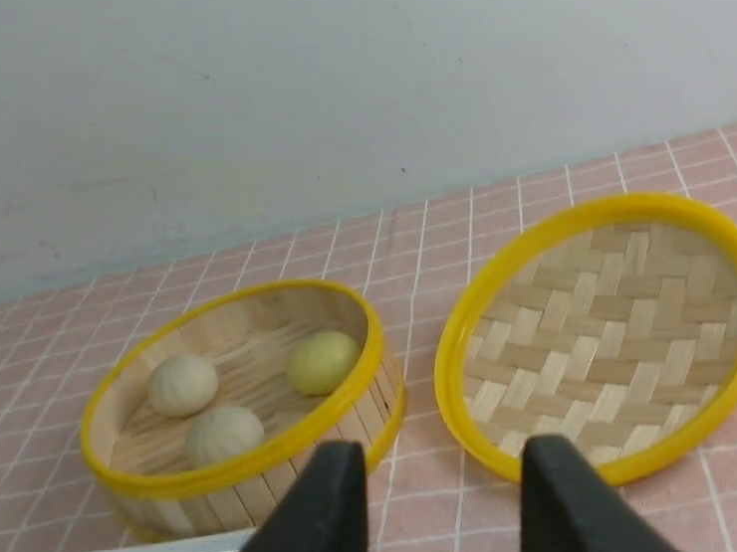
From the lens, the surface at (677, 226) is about 0.600 m away.
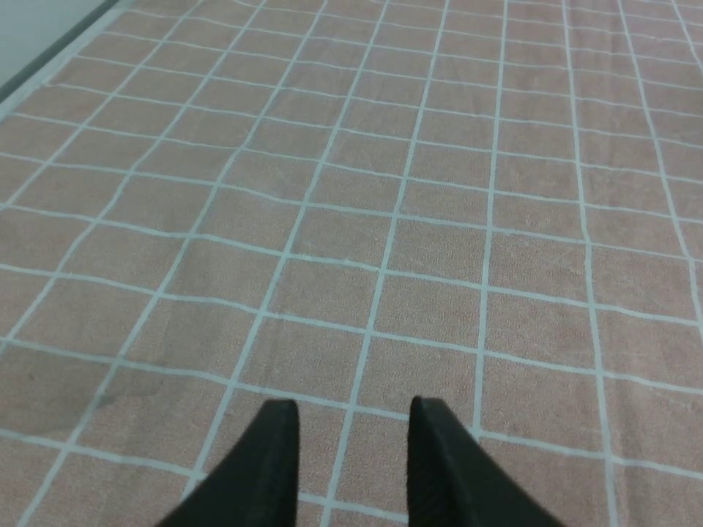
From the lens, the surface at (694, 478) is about 0.236 m away.
